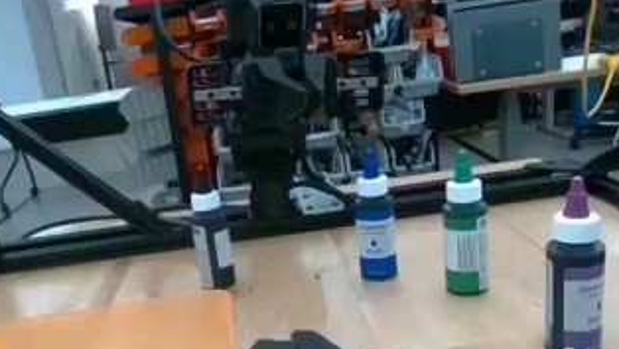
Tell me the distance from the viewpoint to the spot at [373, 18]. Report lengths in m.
around 2.191 m
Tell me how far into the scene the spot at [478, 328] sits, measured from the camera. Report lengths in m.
around 0.483 m
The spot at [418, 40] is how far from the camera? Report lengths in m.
around 2.256 m
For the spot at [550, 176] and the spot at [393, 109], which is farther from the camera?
the spot at [393, 109]
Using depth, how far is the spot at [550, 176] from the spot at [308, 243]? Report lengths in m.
around 0.296 m
